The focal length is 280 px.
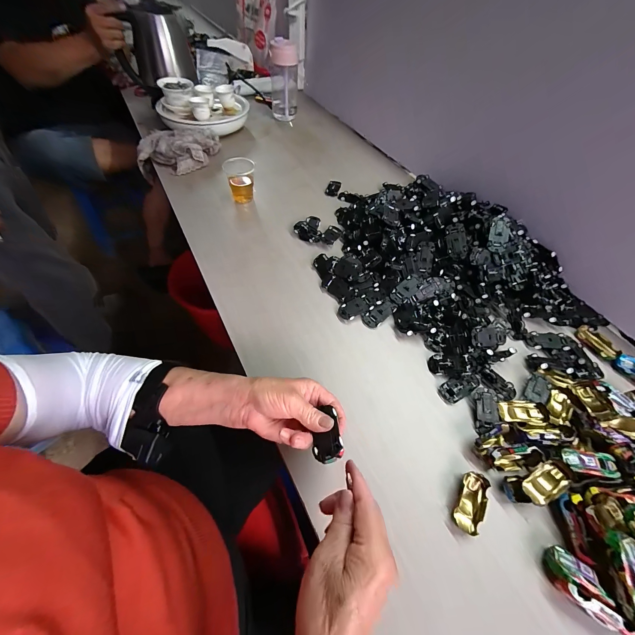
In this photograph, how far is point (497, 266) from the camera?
48.3 cm

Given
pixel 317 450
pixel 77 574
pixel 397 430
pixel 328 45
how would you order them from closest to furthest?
1. pixel 77 574
2. pixel 317 450
3. pixel 397 430
4. pixel 328 45

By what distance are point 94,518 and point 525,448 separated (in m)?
0.447

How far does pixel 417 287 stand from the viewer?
0.483 meters

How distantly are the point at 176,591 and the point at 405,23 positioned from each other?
104.5cm

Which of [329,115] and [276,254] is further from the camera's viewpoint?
[329,115]

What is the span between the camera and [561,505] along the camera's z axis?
1.066 feet

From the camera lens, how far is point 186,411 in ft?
1.067

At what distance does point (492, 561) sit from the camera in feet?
0.994

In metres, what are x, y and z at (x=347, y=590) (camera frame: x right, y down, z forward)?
(0.020, 0.185, 0.190)

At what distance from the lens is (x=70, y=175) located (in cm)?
97.9

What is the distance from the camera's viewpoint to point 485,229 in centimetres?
49.9

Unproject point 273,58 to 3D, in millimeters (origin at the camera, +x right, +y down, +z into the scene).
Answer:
(-123, -722, 783)

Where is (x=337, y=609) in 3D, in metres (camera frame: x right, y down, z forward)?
(0.013, 0.192, 0.185)

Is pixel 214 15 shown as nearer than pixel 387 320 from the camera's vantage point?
No

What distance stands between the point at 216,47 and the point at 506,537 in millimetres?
1469

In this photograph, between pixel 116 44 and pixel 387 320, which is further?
pixel 116 44

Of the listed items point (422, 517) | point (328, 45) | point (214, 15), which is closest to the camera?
point (422, 517)

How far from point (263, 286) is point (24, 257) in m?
0.660

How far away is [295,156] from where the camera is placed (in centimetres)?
77.5

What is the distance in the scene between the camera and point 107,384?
1.052ft

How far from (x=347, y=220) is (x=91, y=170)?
1.001 metres

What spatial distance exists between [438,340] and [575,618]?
12.54 inches
